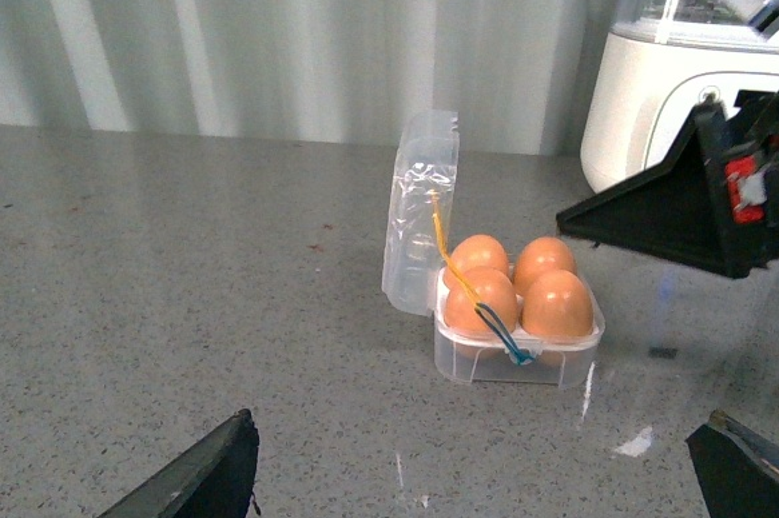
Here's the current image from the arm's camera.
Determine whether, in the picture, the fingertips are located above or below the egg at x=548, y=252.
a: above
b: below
b
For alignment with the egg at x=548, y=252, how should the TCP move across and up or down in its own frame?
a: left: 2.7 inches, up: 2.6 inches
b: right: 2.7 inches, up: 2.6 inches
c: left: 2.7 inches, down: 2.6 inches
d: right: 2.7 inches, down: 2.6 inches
d
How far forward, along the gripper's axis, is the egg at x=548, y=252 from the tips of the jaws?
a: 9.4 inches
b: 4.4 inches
a
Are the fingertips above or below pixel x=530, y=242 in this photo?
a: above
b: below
b
